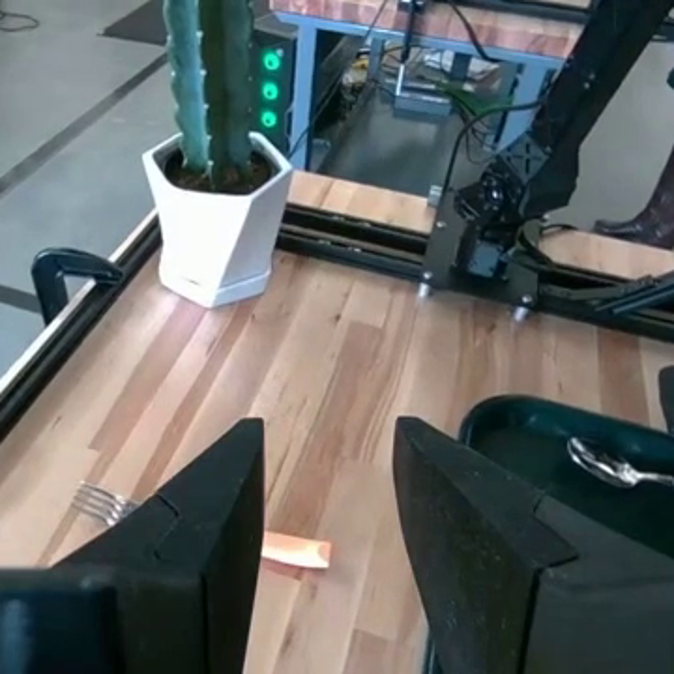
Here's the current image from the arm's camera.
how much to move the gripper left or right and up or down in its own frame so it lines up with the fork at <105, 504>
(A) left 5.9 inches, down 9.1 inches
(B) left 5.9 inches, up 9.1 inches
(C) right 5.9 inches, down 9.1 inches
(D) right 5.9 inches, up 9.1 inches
A
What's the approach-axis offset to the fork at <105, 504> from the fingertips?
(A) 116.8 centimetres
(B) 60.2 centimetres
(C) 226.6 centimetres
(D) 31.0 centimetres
D
